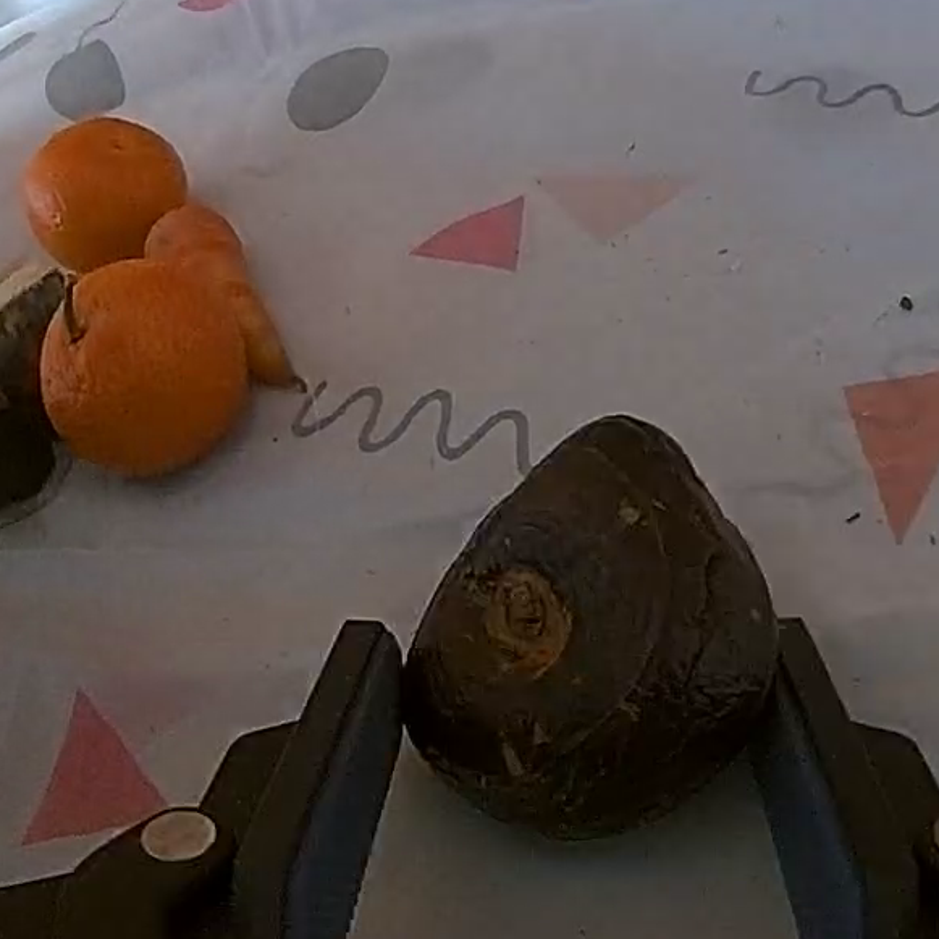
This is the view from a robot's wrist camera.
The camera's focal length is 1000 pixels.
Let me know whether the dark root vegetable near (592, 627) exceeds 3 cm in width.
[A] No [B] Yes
B
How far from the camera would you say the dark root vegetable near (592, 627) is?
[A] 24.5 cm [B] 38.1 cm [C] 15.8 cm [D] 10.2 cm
D
